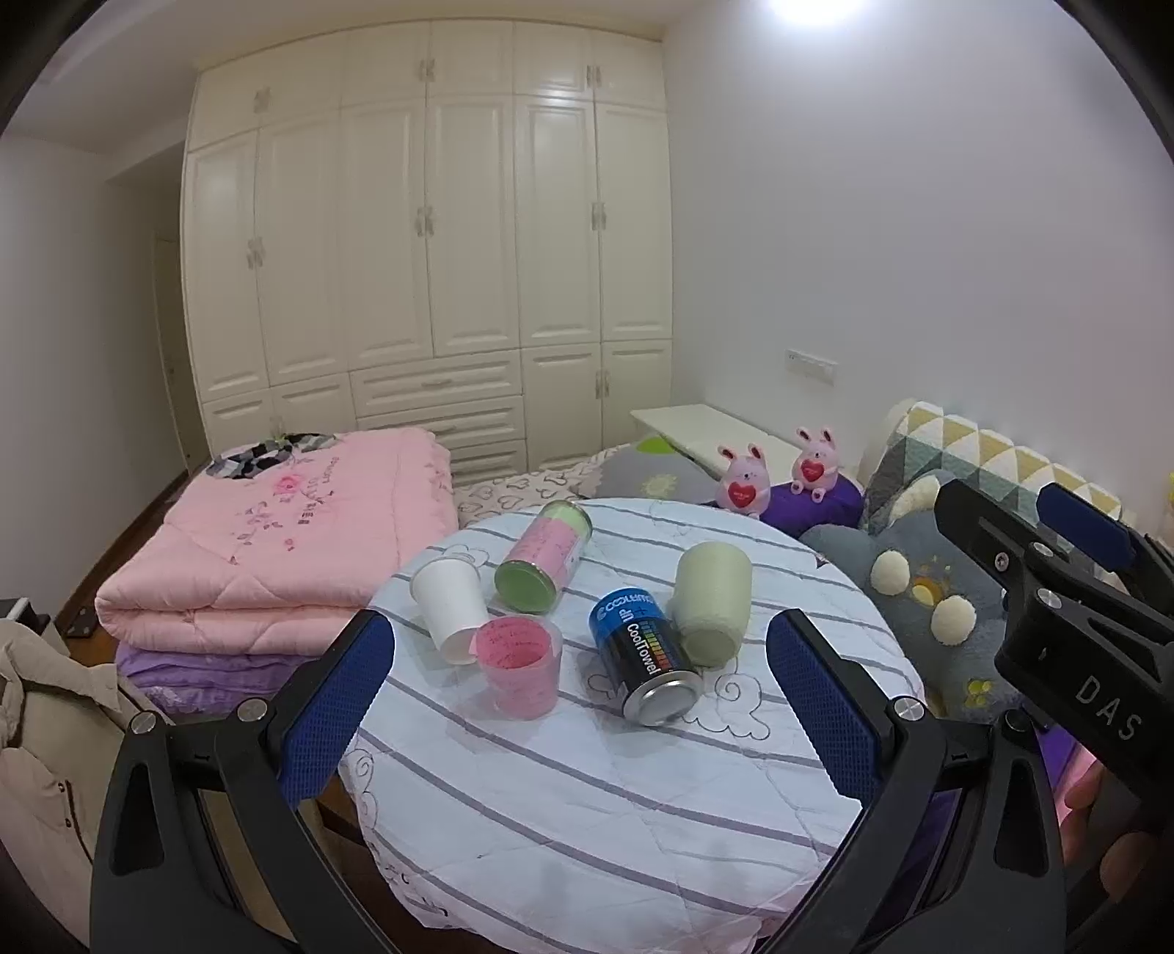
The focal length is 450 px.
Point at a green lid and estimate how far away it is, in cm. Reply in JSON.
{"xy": [523, 588], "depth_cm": 43.5}
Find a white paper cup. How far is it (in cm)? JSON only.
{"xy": [446, 588], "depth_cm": 39.0}
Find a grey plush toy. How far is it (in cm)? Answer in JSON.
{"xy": [939, 604], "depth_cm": 61.4}
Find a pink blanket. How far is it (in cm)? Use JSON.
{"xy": [263, 564], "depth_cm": 75.2}
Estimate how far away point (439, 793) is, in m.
0.254
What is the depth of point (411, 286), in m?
1.723
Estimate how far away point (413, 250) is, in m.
1.662
